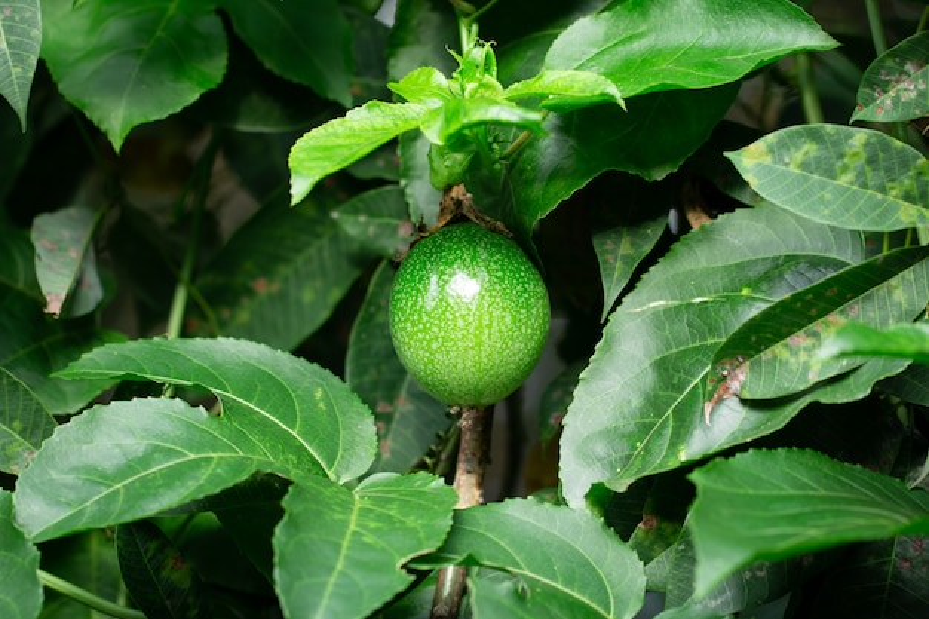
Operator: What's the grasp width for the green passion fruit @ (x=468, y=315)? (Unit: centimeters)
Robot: Maybe 5.3cm.
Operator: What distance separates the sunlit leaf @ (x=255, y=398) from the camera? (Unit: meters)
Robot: I'd estimate 0.502m.
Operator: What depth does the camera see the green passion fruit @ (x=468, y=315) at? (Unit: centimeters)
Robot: Estimated at 49.5cm.
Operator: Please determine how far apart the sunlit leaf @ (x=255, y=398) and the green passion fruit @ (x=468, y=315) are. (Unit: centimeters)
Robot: About 7.7cm apart.
